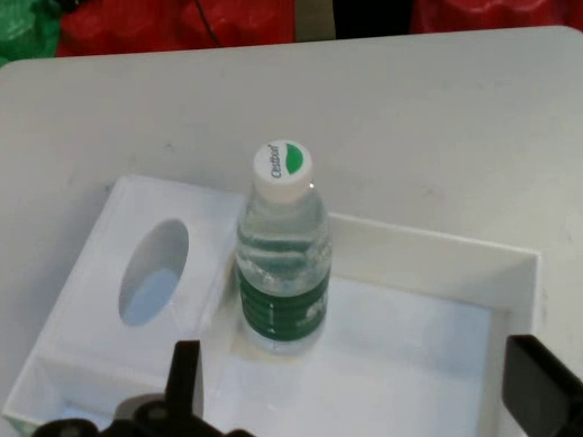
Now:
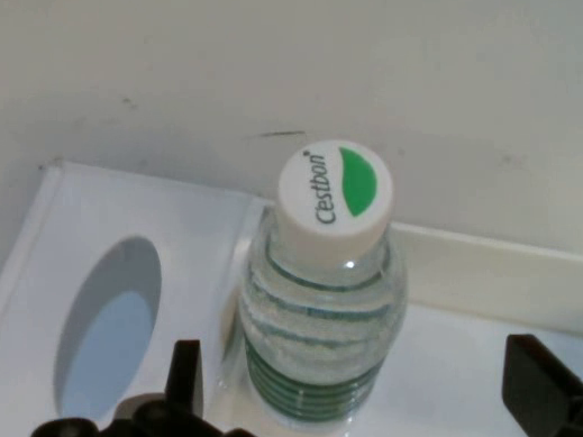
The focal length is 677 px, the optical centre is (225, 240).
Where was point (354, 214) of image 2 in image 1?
[290, 173]
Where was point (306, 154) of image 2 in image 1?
[269, 146]
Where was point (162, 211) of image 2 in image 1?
[190, 204]
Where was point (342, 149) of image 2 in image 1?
[287, 144]
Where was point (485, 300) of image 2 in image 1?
[403, 274]
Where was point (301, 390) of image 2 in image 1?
[271, 303]
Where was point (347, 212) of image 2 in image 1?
[287, 172]
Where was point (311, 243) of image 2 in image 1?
[269, 189]
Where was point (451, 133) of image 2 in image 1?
[393, 172]
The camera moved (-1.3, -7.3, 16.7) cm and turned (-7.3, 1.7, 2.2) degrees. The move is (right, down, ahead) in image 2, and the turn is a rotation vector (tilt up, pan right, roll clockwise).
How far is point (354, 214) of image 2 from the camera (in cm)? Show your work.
Match in image 1: (290, 173)
Lens distortion: small
Without the rotation = (290, 173) rotated by (7.3, -1.7, -2.2) degrees = (267, 82)
Shift in y = 82 - 214 = -132 px
Pixels from centre = 82 - 240 = -158 px
Depth = (focal length × move down - pixels from centre × move ahead) / shift = (677 × (-7.3) - (-158) × 16.7) / (-132) = (-4942.1 - (-2638.6)) / (-132) = -2303.5 / (-132) = 17.5 cm
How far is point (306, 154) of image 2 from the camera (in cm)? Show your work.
Match in image 1: (269, 146)
Lens distortion: small
Without the rotation = (269, 146) rotated by (7.3, -1.7, -2.2) degrees = (244, 55)
Shift in y = 55 - 154 = -99 px
Pixels from centre = 55 - 240 = -185 px
Depth = (focal length × move down - pixels from centre × move ahead) / shift = (677 × (-7.3) - (-185) × 16.7) / (-99) = (-4942.1 - (-3089.5)) / (-99) = -1852.6 / (-99) = 18.7 cm
